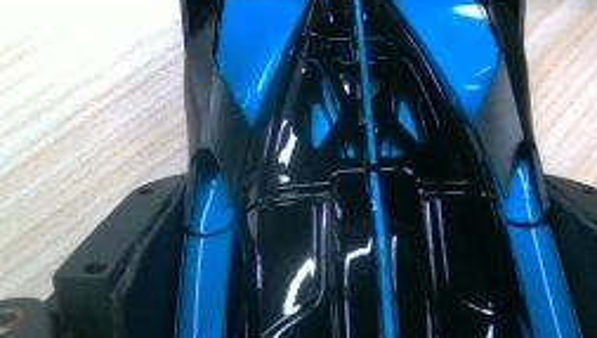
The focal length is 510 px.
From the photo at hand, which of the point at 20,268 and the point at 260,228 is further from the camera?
the point at 20,268

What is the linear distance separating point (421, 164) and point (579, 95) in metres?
0.07

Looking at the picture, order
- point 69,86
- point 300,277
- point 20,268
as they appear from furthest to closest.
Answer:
point 69,86 → point 20,268 → point 300,277

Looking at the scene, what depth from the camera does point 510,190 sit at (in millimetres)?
78

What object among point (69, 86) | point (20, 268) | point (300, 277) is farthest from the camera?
point (69, 86)

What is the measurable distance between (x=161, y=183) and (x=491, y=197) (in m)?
0.05

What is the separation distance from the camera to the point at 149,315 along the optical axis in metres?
0.07

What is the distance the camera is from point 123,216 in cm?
7.6

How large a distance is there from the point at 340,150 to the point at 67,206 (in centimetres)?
6.9

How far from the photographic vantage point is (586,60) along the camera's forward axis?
13.3 centimetres

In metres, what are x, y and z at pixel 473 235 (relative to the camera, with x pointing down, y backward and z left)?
(0.010, -0.074, -0.026)

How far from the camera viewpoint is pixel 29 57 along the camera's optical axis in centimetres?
13.5

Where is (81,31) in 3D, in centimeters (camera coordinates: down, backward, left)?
(-3.7, -13.9, 5.8)

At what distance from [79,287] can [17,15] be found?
0.11 m

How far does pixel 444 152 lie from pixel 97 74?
9.3 centimetres

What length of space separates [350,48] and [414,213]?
1.23 inches

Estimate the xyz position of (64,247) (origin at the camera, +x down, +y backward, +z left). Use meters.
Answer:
(0.017, -0.111, 0.050)

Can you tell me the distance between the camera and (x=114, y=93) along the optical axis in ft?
0.42

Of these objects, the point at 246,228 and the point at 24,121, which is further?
the point at 24,121

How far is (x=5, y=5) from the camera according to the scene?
14.4 centimetres

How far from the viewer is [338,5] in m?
0.09

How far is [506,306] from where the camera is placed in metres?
0.07
